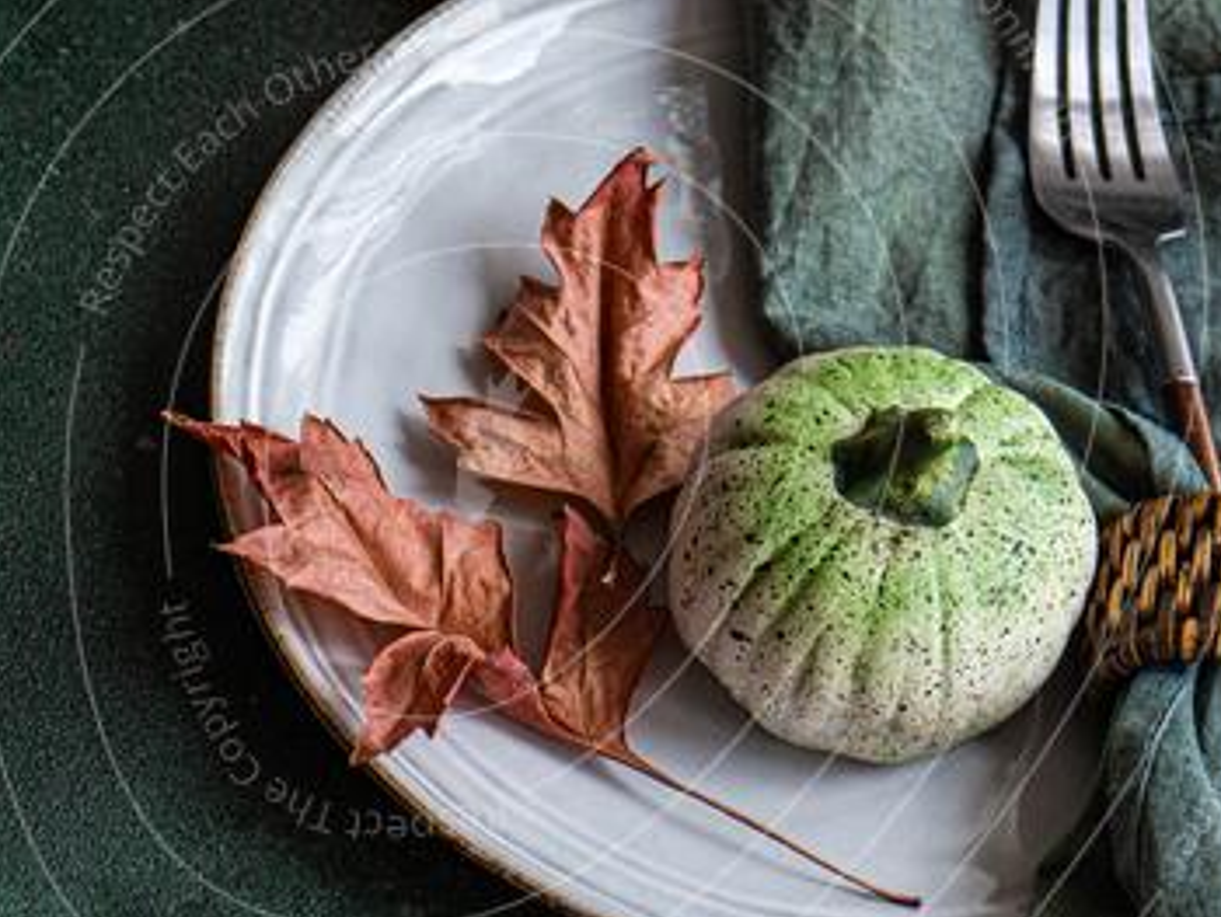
Can you tell if the white ceramic plate at pixel 413,322 is more than 1 meter away from the camera?
Options: No | Yes
=> No
What's the range from the camera to the fork at pixel 1145,221?
Options: 0.780 meters | 0.371 meters | 0.177 meters | 0.084 meters
=> 0.780 meters
From this vantage point, how far off is the small green pumpkin at pixel 880,552?
Options: 0.711 meters | 0.508 meters
=> 0.711 meters
Give me the range from the camera to the spot at pixel 423,284.
Options: 5.462 meters | 0.772 meters | 1.482 meters | 2.845 meters
=> 0.772 meters
